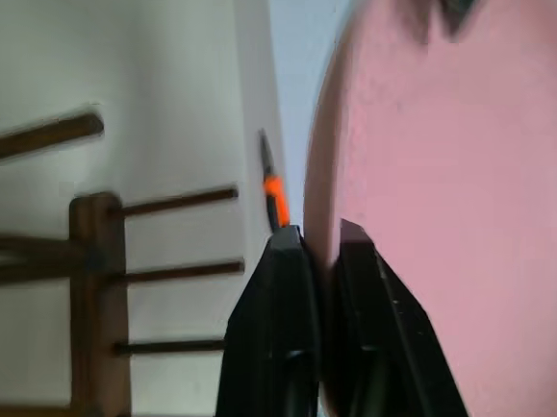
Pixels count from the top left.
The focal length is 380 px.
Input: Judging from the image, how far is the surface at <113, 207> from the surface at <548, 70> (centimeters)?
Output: 22.2 cm
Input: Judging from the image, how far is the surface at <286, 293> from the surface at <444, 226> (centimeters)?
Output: 9.7 cm
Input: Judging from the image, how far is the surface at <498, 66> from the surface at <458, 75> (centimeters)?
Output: 2.7 cm
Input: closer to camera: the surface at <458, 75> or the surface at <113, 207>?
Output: the surface at <458, 75>
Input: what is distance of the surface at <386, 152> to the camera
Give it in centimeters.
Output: 12.1 cm
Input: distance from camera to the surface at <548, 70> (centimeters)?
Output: 16.3 cm
